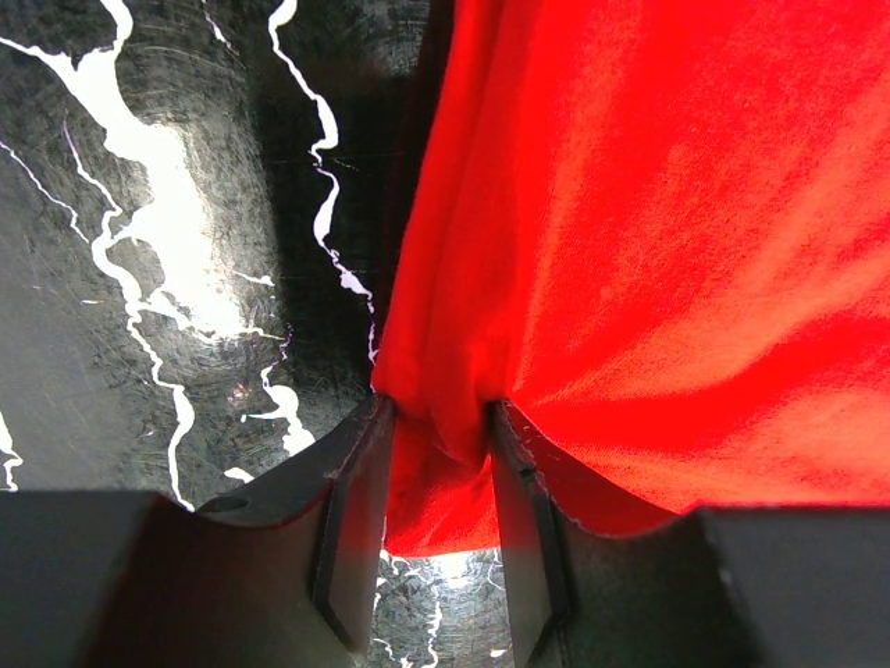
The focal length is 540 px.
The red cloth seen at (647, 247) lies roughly 6.8cm from the fingertips.
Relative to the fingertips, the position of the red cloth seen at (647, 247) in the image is higher.
